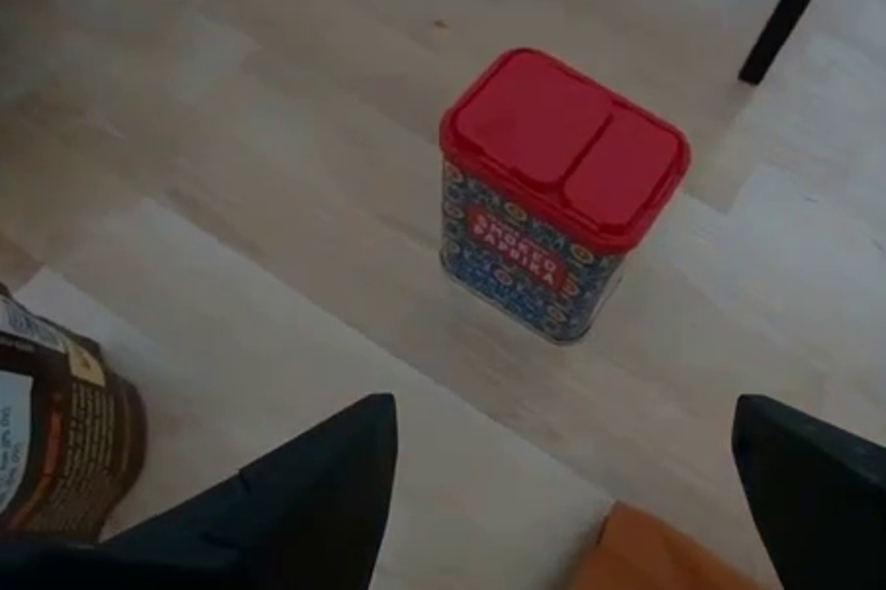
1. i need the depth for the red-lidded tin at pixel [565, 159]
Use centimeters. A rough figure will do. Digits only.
18
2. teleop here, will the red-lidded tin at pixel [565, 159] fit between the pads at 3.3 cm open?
No
